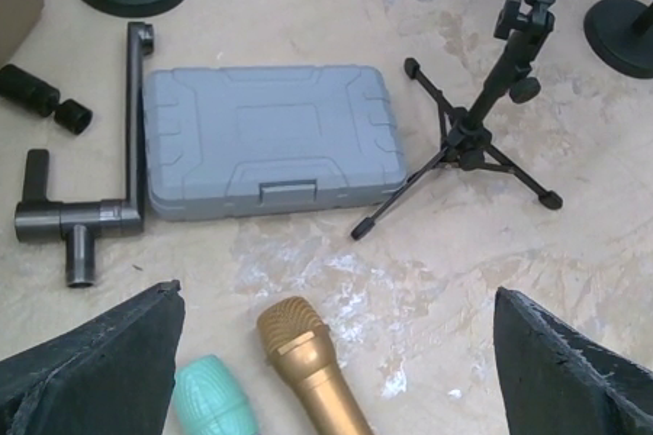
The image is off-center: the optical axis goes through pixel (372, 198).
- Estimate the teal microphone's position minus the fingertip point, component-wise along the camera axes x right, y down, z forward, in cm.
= (-8.9, 11.1, 23.7)
